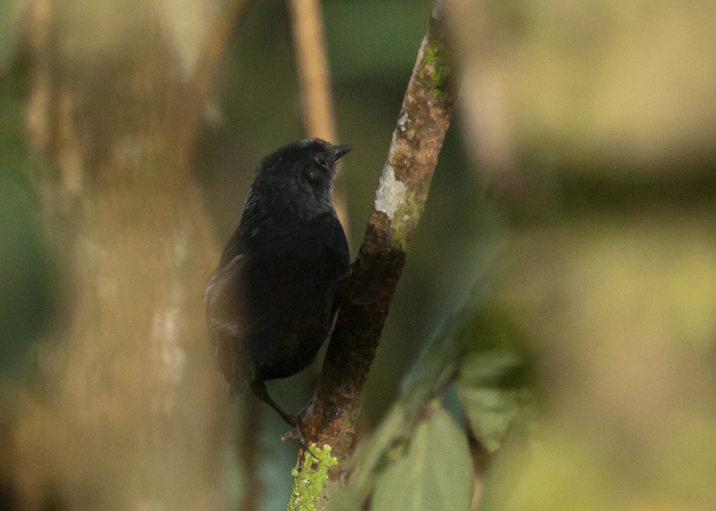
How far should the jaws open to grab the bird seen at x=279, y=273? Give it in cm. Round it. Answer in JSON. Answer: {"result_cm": 4}
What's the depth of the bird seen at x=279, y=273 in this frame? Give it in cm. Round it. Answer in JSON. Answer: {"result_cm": 39}
